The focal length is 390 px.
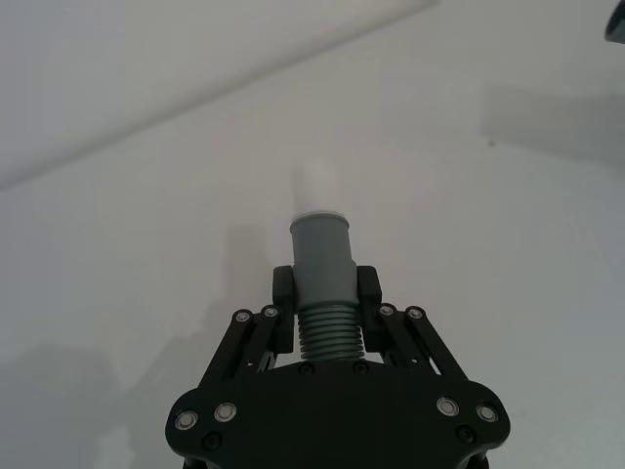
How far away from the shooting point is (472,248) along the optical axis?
0.820 ft

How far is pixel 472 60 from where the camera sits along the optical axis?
361mm

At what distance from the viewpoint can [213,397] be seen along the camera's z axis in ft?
0.36

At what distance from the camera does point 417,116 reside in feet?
1.05

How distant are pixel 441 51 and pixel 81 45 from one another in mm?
314

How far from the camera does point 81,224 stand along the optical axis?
29.1 cm

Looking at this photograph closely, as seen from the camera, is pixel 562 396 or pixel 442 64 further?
pixel 442 64

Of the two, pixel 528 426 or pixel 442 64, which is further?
pixel 442 64

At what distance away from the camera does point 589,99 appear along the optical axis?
1.100 feet

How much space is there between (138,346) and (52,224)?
12.8cm

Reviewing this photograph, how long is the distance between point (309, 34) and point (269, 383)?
0.36 metres

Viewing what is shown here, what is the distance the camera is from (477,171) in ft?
0.94

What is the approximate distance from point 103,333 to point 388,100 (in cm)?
28.4

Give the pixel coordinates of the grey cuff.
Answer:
(320, 257)

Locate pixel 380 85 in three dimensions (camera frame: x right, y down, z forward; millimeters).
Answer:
(62, -135, 345)

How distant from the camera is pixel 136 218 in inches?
11.51

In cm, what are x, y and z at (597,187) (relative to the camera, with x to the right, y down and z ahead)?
(21.1, -3.6, 28.1)
